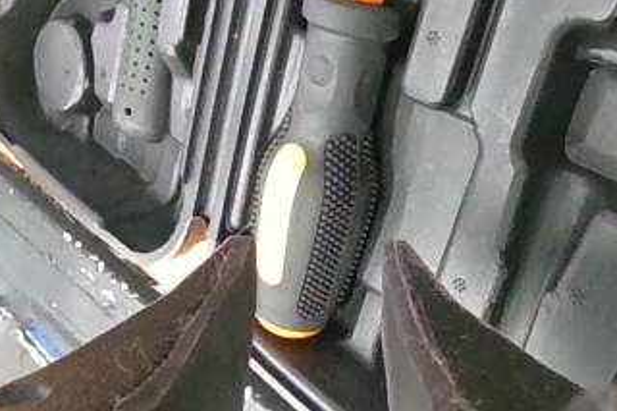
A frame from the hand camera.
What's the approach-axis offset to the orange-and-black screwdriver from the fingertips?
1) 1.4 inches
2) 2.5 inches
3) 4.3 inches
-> 1)
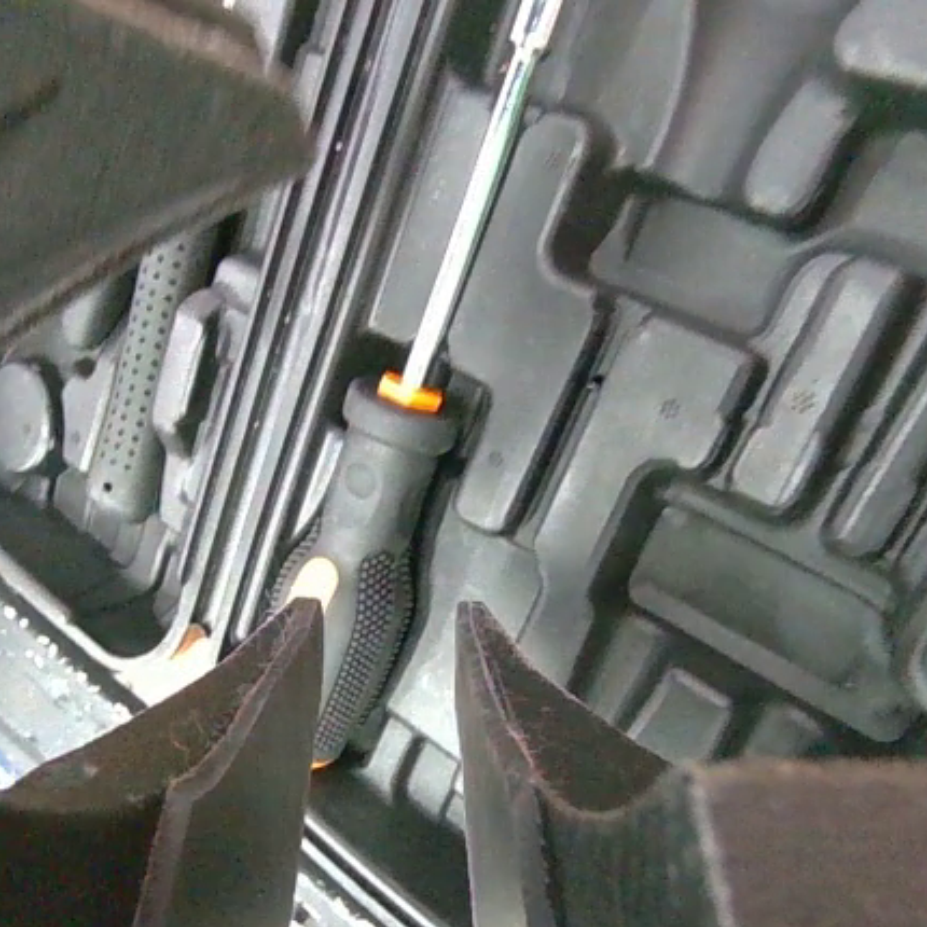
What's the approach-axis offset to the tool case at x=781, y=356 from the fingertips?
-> 1.2 inches
